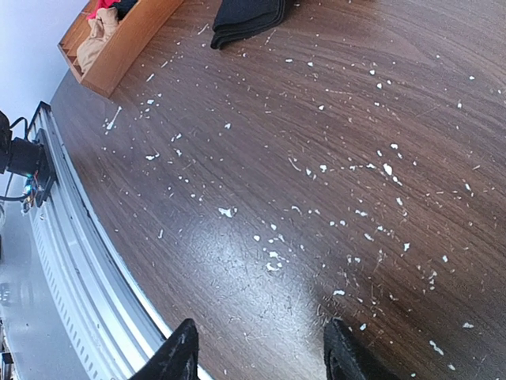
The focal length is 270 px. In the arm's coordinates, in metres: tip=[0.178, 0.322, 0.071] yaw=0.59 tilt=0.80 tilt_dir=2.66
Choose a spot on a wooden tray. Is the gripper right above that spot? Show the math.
Wooden tray: at (148, 15)
Where the gripper would land: (308, 306)
Offset right in the image ≈ -0.164 m
Offset up in the image ≈ 0.313 m
Image right, in the arm's axes = (cos(yaw), sin(yaw)) = (cos(0.59), sin(0.59)) = (0.831, 0.556)
Image up, in the arm's axes = (-sin(yaw), cos(yaw)) = (-0.556, 0.831)
Move = offset right × image right + offset up × image up = -0.164 × (0.831, 0.556) + 0.313 × (-0.556, 0.831) = (-0.310, 0.169) m
Target = tip + move = (0.178, 0.322) + (-0.310, 0.169) = (-0.132, 0.491) m
Distance to move = √((-0.310)² + 0.169²) = 0.353 m
Lined up (within 0.02 m)? 0.353 ≥ 0.02, so no
